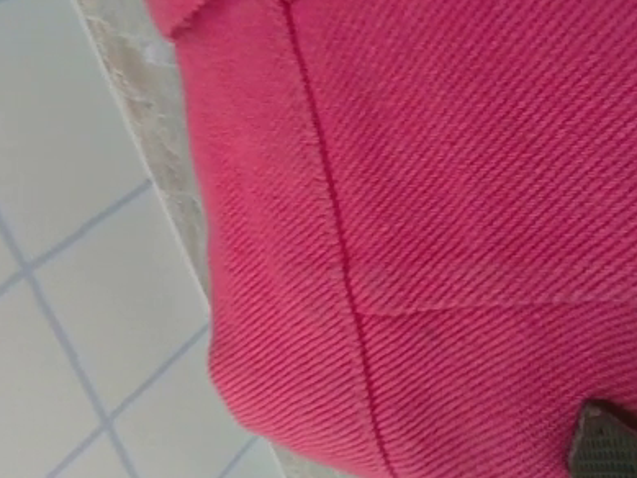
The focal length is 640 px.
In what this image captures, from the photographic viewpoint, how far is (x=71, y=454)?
235 millimetres

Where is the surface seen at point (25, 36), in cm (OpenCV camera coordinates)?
(-10.0, -6.9, 20.8)

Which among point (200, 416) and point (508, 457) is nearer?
point (508, 457)

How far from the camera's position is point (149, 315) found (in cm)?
25.9

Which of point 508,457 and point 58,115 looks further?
point 58,115

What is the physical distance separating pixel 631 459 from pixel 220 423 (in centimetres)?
23.4

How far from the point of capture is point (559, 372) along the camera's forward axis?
92mm

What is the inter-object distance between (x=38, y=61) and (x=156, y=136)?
0.254 feet

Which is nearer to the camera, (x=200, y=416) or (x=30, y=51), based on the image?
(x=30, y=51)

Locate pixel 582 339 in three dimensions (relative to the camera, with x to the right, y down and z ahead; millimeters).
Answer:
(35, 13, 90)

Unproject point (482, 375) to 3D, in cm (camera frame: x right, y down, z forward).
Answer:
(2.3, 1.9, 9.3)

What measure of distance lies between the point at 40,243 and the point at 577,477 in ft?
0.606

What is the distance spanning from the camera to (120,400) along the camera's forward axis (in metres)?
0.250

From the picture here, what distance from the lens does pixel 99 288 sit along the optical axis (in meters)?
0.239

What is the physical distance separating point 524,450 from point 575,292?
2.5 centimetres

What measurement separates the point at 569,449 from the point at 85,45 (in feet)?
0.666

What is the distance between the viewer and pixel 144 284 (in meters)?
0.255

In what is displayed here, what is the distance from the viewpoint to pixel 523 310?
0.091 metres

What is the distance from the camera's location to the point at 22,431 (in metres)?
0.218

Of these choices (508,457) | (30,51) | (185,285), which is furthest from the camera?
(185,285)

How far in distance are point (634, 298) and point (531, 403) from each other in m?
0.020

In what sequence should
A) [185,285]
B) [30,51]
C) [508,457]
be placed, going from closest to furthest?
[508,457], [30,51], [185,285]

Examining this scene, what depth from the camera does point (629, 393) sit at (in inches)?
3.57
